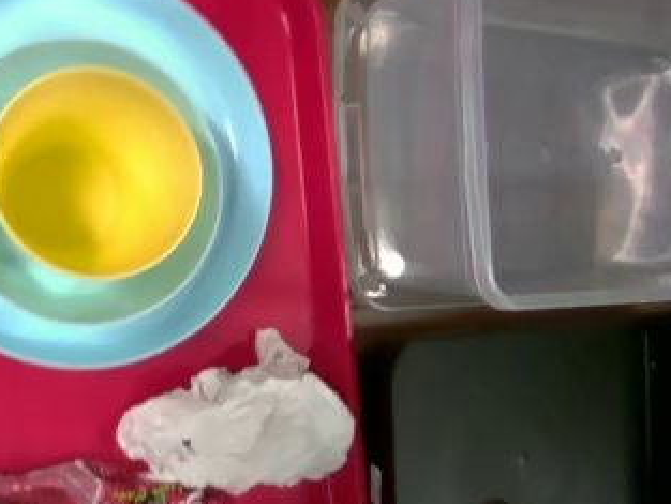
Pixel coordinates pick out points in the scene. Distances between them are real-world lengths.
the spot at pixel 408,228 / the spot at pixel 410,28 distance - 10.6 centimeters.
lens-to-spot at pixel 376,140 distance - 41.5 centimeters.
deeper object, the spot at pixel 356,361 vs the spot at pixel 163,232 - The spot at pixel 356,361.
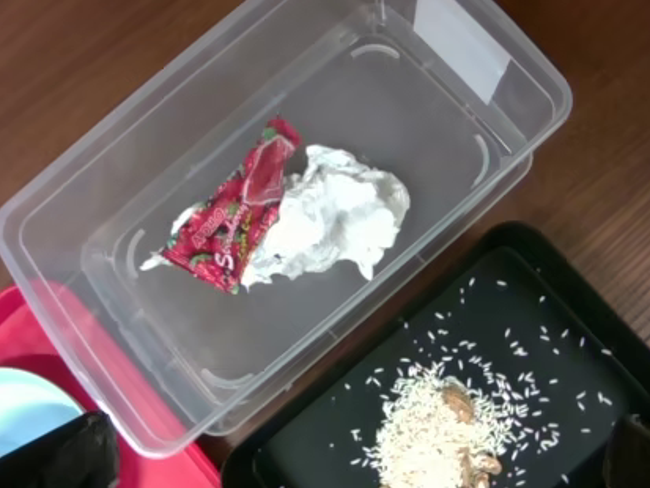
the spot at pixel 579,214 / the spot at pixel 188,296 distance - 29.9 centimeters.
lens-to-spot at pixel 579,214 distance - 36.3 centimeters.
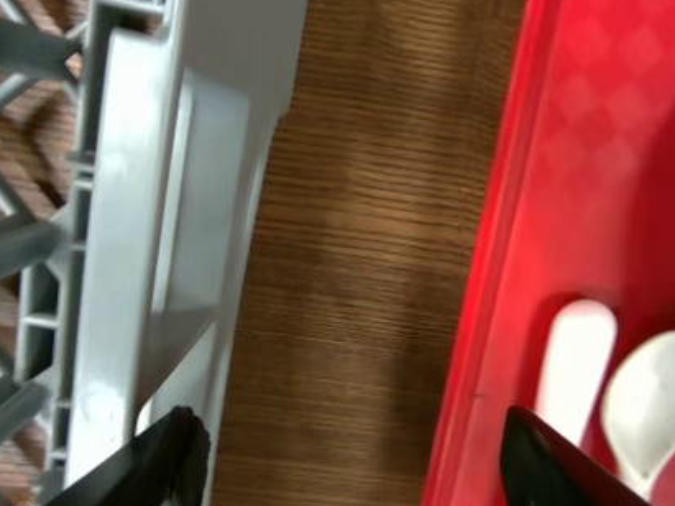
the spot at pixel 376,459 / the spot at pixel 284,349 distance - 5.5 centimeters.
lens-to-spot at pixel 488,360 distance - 19.1 centimeters.
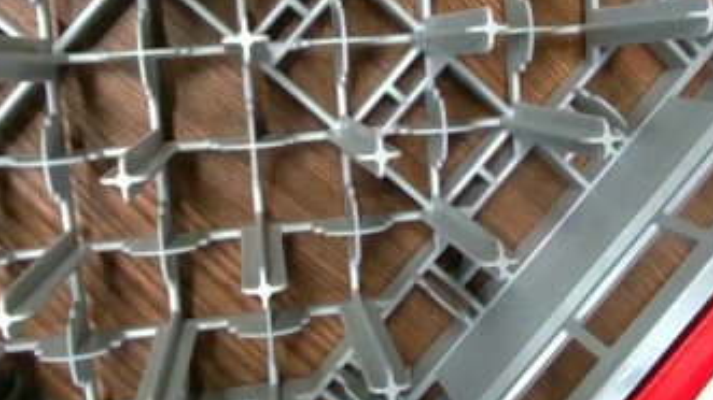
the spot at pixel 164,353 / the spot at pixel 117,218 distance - 6.0 centimeters.
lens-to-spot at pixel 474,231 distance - 27.8 centimeters.
